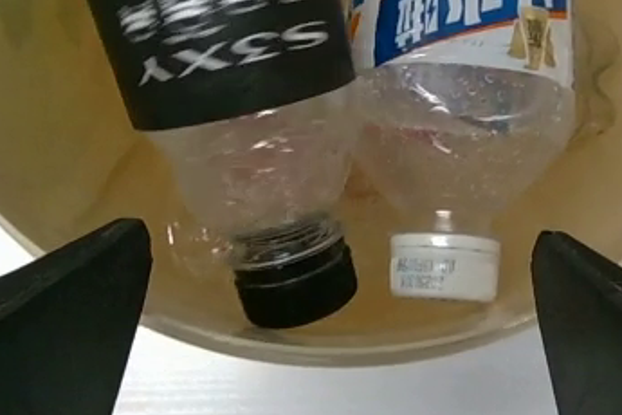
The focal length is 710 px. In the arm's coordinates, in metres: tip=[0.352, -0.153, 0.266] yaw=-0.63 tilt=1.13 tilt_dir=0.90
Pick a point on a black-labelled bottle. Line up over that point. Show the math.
Black-labelled bottle: at (211, 20)
Going straight down, the gripper lands at: (333, 252)
Error right in the image ~ -0.028 m
Error up in the image ~ 0.047 m
Image right, in the arm's axes = (cos(yaw), sin(yaw)) = (cos(-0.63), sin(-0.63)) = (0.808, -0.589)
Image up, in the arm's axes = (-sin(yaw), cos(yaw)) = (0.589, 0.808)
Move = error right * image right + error up * image up = -0.028 * (0.808, -0.589) + 0.047 * (0.589, 0.808) = (0.005, 0.054) m
Target = tip + move = (0.352, -0.153) + (0.005, 0.054) = (0.357, -0.099) m
Length of the move = sqrt(0.005**2 + 0.054**2) = 0.054 m
Lined up before moving (within 0.02 m)? 0.054 >= 0.02, so no
